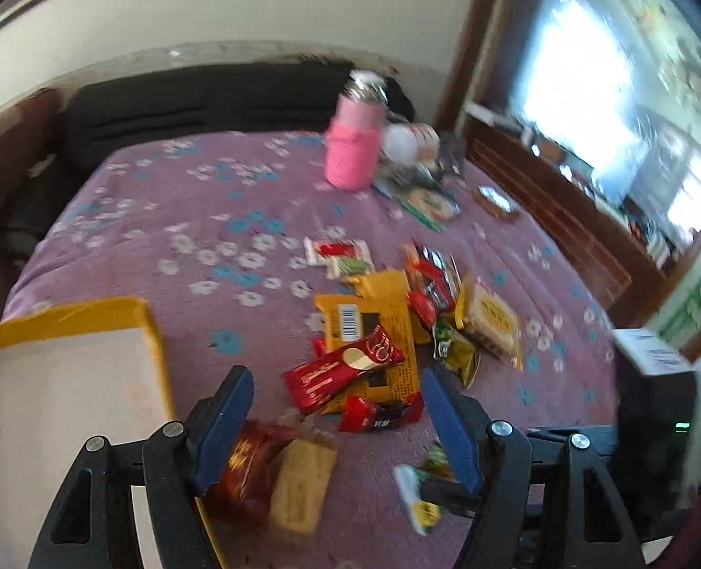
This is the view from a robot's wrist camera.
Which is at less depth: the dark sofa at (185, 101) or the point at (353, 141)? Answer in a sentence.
Between the dark sofa at (185, 101) and the point at (353, 141), the one closer to the camera is the point at (353, 141).

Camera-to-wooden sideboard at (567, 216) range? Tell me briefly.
The depth of the wooden sideboard at (567, 216) is 846 mm.

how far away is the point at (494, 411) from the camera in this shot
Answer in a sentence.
The estimated depth of the point at (494, 411) from the camera is 233 mm.

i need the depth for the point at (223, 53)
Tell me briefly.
The depth of the point at (223, 53) is 1057 mm.

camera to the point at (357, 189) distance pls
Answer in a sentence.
Looking through the camera, the point at (357, 189) is about 450 mm away.

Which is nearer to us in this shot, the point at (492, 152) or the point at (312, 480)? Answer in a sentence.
Between the point at (312, 480) and the point at (492, 152), the nearer to the camera turns out to be the point at (312, 480).

